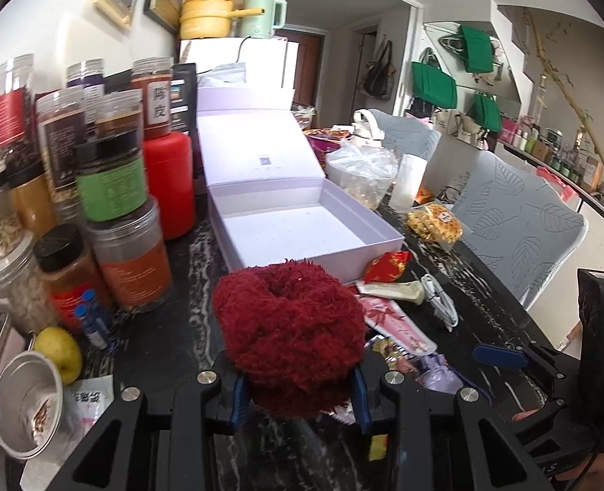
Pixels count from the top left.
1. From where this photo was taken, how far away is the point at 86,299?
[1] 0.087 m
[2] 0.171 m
[2]
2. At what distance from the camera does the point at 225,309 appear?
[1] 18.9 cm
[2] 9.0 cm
[2]
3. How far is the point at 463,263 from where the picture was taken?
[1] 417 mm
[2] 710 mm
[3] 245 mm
[1]
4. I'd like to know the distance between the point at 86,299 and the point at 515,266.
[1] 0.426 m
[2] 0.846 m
[2]
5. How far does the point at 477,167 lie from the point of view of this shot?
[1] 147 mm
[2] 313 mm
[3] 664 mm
[3]
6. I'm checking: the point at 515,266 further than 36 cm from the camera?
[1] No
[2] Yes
[2]
